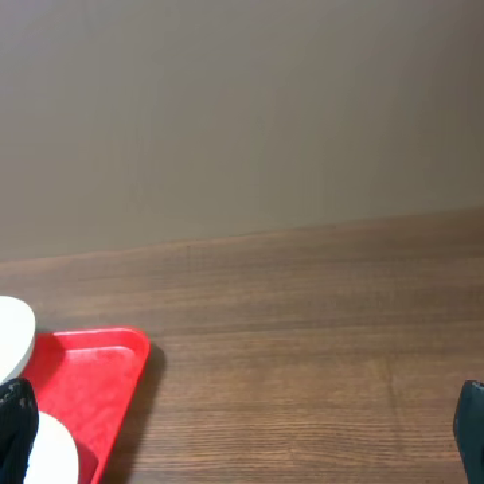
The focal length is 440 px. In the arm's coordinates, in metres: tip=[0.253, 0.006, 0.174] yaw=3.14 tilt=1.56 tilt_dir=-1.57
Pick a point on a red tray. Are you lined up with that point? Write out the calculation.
Red tray: pixel (96, 377)
Going straight down, the gripper lands: below the picture
Gap right in the picture ≈ -0.167 m
Gap up in the picture ≈ 0.235 m
Picture right, in the arm's axes = (cos(yaw), sin(yaw)) = (cos(3.14), sin(3.14)) = (-1.000, 0.002)
Picture up, in the arm's axes = (-sin(yaw), cos(yaw)) = (-0.002, -1.000)
Move = gap right × picture right + gap up × picture up = -0.167 × (-1.000, 0.002) + 0.235 × (-0.002, -1.000) = (0.167, -0.235) m
New position = tip + move = (0.253, 0.006) + (0.167, -0.235) = (0.420, -0.229) m
Distance to move = √(0.167² + (-0.235)²) = 0.288 m
Lined up (within 0.02 m)? 0.288 ≥ 0.02, so no
